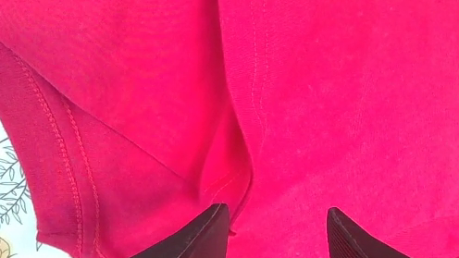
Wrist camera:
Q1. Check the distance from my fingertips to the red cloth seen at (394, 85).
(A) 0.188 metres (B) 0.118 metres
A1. (B)

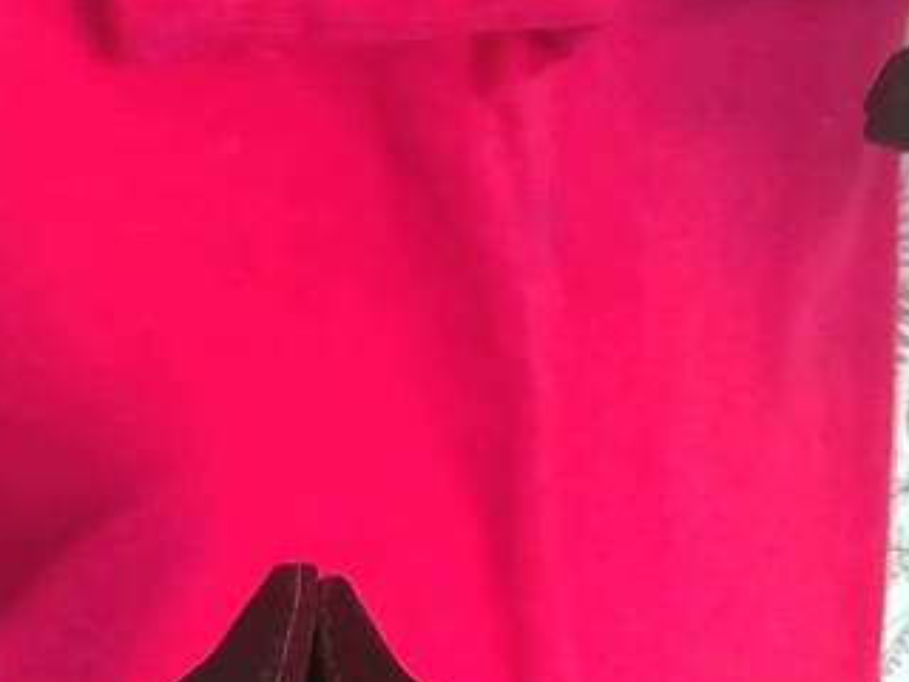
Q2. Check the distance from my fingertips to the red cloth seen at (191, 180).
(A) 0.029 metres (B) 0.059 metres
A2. (B)

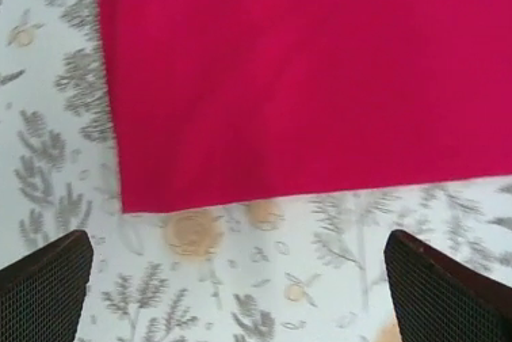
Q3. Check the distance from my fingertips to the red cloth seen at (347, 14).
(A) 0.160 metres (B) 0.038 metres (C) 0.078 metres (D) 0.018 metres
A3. (A)

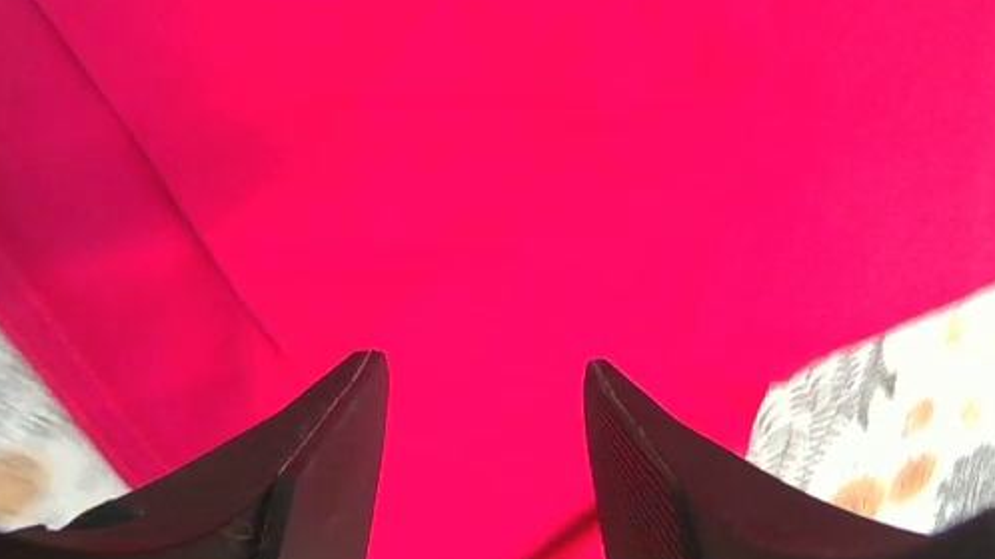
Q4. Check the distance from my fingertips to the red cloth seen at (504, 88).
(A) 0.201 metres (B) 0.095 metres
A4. (B)

